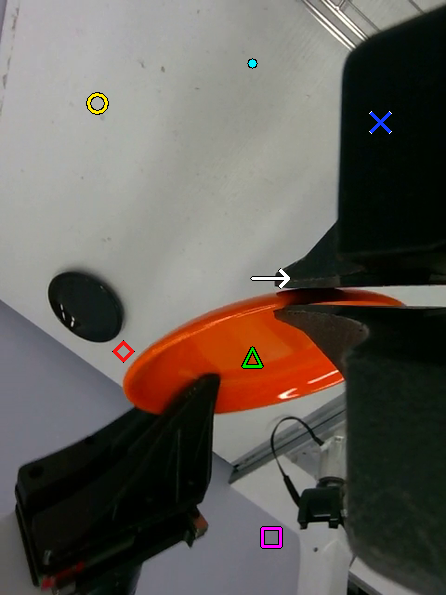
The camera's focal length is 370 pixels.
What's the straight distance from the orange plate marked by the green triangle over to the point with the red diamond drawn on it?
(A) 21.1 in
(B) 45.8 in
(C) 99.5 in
A
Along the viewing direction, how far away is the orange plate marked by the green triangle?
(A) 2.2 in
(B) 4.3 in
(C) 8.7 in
C
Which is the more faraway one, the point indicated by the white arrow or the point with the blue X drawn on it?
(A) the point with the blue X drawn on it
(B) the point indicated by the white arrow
B
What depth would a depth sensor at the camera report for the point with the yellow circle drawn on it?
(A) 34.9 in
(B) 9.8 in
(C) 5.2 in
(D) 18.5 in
D
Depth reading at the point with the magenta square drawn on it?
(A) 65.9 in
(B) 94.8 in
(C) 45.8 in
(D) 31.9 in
D
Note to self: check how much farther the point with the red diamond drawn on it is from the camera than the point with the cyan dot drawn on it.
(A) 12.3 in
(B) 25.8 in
A
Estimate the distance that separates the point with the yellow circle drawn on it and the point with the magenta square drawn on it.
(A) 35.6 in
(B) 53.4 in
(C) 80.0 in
A
